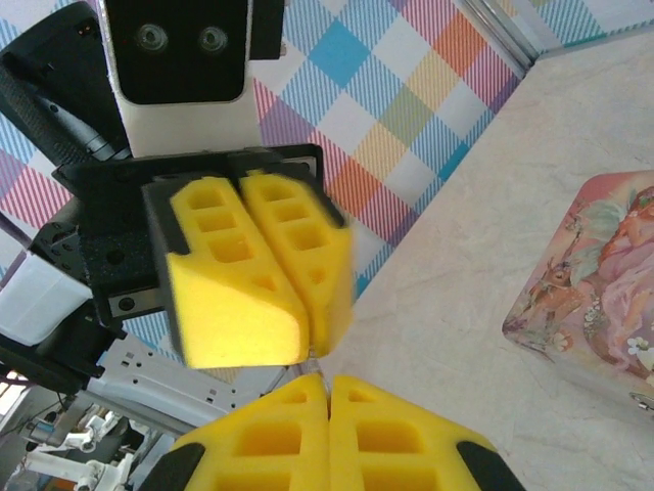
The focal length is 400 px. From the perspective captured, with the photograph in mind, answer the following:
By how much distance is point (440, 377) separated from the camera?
500 mm

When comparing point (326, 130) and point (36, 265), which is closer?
point (36, 265)

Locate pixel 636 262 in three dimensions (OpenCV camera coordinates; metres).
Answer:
(0.233, 0.011, 0.295)

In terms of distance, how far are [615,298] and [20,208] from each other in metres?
0.816

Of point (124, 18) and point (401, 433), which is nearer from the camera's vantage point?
point (401, 433)

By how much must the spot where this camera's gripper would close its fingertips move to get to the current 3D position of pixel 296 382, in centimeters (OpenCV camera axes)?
(-0.7, -0.6, -0.6)

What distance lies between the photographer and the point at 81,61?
0.584 ft

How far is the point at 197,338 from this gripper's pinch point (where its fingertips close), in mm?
37

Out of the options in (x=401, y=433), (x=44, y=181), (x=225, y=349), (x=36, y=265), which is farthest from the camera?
(x=44, y=181)

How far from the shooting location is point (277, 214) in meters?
0.121

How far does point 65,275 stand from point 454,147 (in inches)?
29.72

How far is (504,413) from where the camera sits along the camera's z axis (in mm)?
405

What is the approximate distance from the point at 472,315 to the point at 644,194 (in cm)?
24.4

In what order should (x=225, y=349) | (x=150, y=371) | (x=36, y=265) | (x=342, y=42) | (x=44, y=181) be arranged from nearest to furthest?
(x=225, y=349), (x=36, y=265), (x=150, y=371), (x=44, y=181), (x=342, y=42)

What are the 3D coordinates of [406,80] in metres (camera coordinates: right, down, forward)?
(0.164, -0.324, 0.779)

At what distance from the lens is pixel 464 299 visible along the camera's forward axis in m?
0.546

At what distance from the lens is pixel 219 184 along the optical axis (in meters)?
0.125

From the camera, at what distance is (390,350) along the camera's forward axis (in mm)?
610

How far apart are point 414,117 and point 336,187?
0.211 m

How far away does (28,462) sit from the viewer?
111.5 cm

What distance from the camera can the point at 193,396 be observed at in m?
0.460

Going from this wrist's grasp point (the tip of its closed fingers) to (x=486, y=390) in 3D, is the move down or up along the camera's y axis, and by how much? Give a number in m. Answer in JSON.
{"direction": "down", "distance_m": 0.122}

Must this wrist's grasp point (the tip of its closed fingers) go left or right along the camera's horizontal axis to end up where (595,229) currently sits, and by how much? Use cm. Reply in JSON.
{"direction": "right", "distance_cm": 23.0}

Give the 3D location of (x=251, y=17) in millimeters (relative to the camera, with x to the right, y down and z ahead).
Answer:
(-23, -73, 128)

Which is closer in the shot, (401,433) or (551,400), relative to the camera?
(401,433)

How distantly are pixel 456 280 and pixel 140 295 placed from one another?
0.499m

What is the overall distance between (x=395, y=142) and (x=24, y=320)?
2.195 feet
